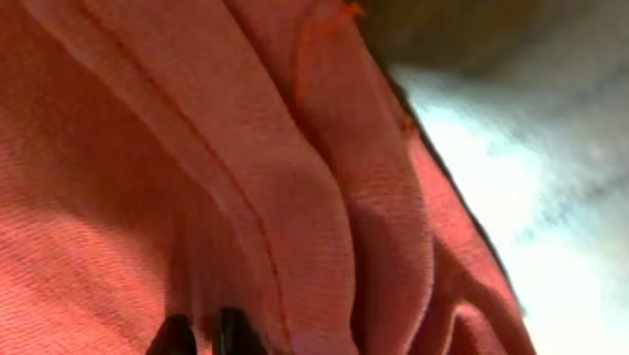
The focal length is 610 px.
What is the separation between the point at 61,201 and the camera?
0.266 ft

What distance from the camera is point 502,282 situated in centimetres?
8.9

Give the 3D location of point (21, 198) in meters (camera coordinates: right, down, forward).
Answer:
(-0.041, 0.003, 0.081)

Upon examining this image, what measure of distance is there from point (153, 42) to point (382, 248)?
0.040 m

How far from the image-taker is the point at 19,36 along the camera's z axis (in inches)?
2.65

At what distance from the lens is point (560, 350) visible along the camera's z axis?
97 mm

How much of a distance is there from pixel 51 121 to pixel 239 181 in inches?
1.00

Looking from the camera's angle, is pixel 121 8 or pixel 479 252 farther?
pixel 479 252

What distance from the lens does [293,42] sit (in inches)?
2.70

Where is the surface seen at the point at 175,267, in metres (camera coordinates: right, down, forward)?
(-0.020, 0.013, 0.087)

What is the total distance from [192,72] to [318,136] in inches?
0.67

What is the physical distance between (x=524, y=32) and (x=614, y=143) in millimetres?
18

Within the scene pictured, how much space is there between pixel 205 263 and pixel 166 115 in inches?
0.96

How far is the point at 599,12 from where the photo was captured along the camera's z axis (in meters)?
0.066

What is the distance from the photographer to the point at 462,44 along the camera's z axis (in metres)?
0.069

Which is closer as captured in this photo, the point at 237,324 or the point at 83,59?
the point at 83,59

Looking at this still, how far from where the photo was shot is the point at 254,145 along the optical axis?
0.242 feet

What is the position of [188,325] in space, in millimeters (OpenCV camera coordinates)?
(-19, 22, 90)

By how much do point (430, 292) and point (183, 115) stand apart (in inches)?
1.60

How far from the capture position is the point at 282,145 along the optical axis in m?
0.074
